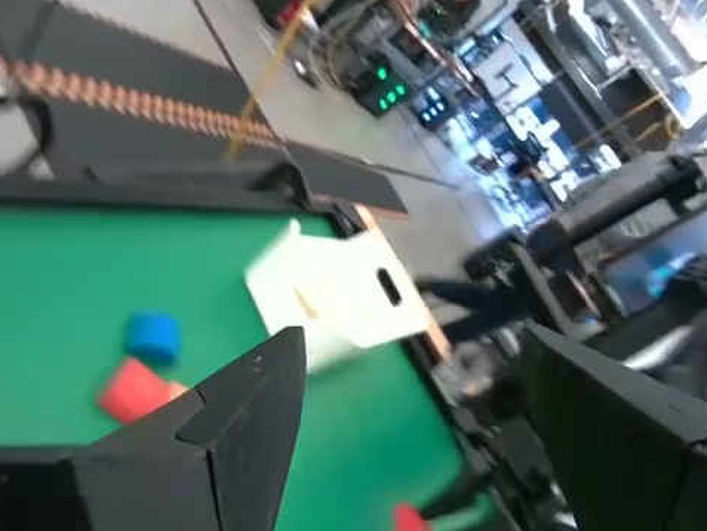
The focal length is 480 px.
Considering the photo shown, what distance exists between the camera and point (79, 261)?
35.4cm

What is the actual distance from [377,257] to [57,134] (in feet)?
4.54

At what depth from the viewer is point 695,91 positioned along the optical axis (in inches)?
156.36

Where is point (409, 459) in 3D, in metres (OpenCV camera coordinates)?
(0.064, 0.220, 0.541)

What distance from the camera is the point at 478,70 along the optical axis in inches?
182.20

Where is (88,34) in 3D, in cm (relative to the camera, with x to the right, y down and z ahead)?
(-106.0, -92.2, 193.5)

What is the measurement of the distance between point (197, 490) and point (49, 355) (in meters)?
0.30

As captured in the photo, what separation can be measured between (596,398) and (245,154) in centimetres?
247.2

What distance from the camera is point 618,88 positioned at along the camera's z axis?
4.25 meters

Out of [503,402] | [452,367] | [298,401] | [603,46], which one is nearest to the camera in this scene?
[298,401]

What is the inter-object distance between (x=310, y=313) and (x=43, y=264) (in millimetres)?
211

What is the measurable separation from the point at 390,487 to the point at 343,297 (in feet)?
0.69

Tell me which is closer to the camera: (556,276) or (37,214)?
(37,214)

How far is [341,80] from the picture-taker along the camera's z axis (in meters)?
4.22

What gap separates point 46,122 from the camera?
1244mm

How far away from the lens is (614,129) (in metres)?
4.30

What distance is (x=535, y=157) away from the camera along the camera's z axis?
15.114 ft

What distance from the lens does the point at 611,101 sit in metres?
4.29

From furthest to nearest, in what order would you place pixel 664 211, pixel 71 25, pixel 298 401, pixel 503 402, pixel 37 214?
pixel 71 25 > pixel 664 211 > pixel 503 402 > pixel 37 214 > pixel 298 401

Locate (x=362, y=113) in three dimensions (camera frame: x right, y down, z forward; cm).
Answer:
(8.4, -137.5, 436.2)

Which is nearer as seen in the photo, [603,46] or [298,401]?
[298,401]

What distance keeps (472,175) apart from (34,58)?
3.96 meters
